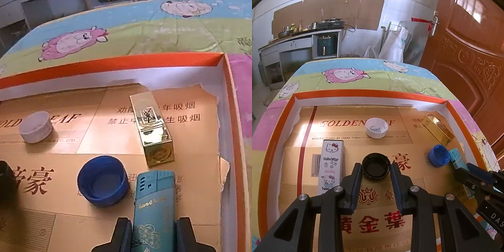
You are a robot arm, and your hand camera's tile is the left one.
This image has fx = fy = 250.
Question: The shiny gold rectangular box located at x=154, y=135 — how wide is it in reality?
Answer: 0.7 in

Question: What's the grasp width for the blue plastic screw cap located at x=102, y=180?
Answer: 1.2 in

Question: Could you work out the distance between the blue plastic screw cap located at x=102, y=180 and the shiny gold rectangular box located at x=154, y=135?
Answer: 1.7 in

